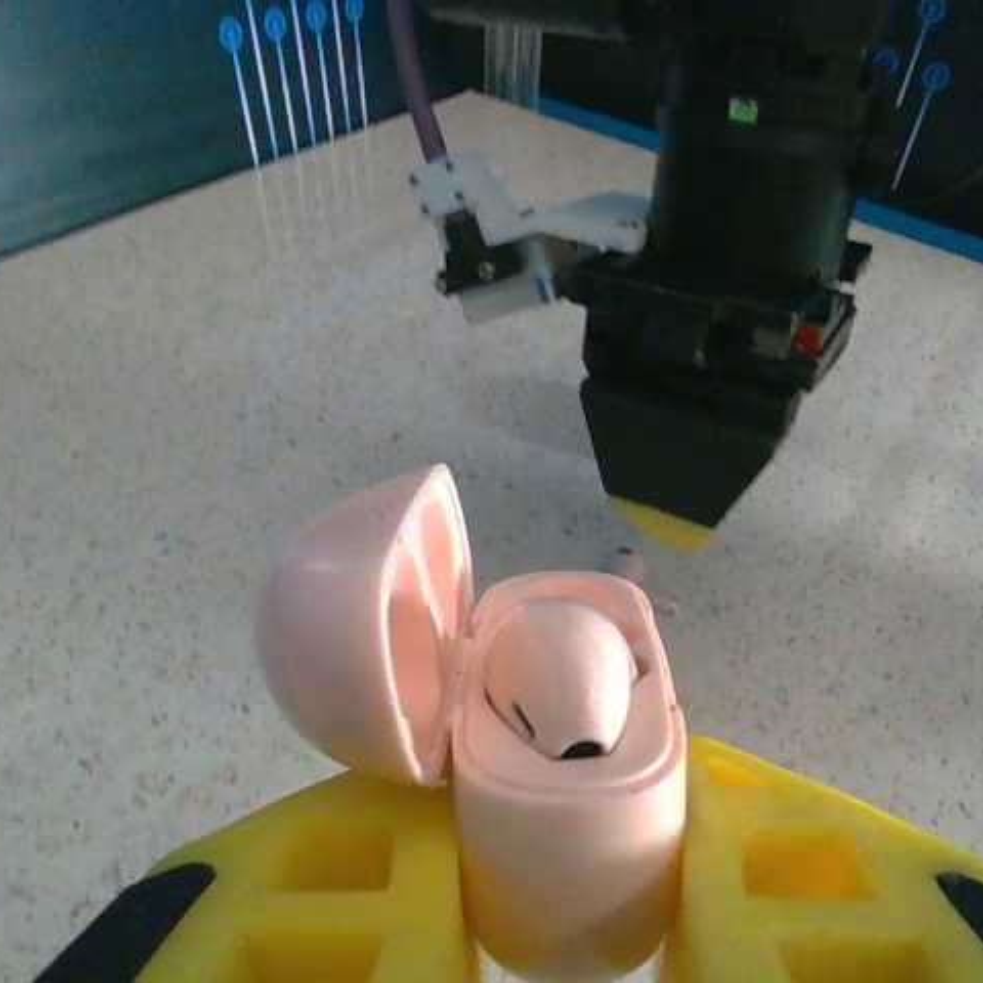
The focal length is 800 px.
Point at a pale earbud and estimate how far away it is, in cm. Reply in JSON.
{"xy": [558, 670], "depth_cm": 6.7}
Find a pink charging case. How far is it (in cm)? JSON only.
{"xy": [371, 625], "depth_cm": 6.1}
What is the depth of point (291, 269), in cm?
47.6
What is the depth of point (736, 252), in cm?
21.0
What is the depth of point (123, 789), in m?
0.247
